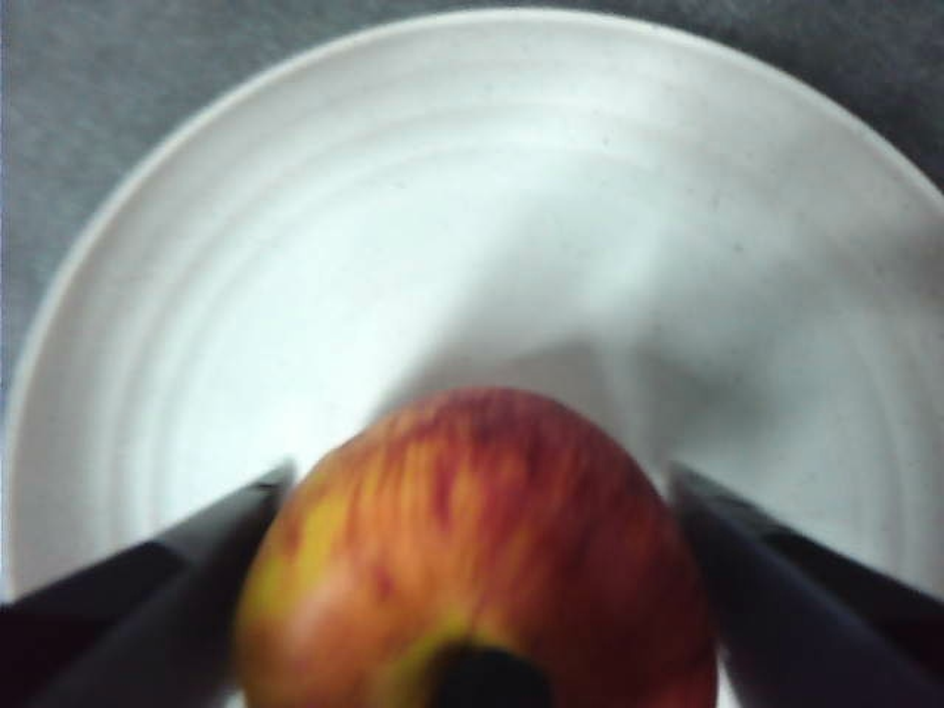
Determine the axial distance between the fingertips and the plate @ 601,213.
Roughly 0.6 in ahead of the tips.
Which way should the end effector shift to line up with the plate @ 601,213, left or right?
Should be right.
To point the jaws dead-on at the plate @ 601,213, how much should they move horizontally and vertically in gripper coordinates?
Move the gripper 0.9 in to the right and 2.0 in up.
